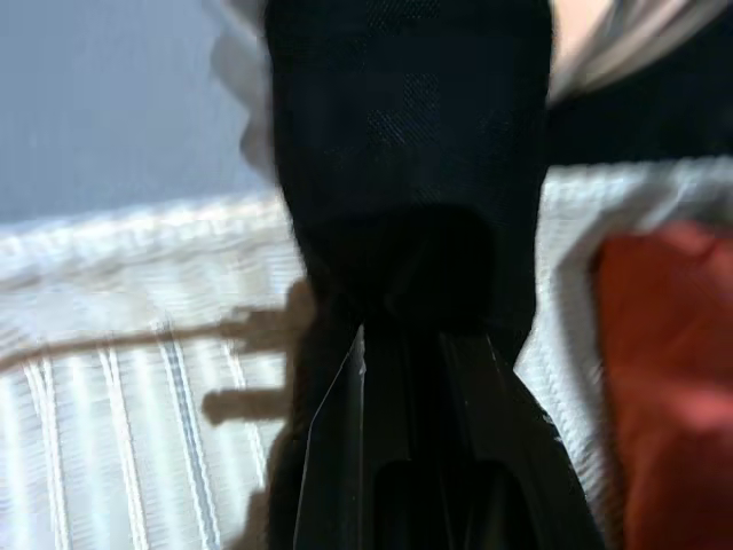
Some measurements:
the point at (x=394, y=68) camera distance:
100mm
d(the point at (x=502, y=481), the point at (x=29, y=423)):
197mm
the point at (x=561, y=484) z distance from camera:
63mm
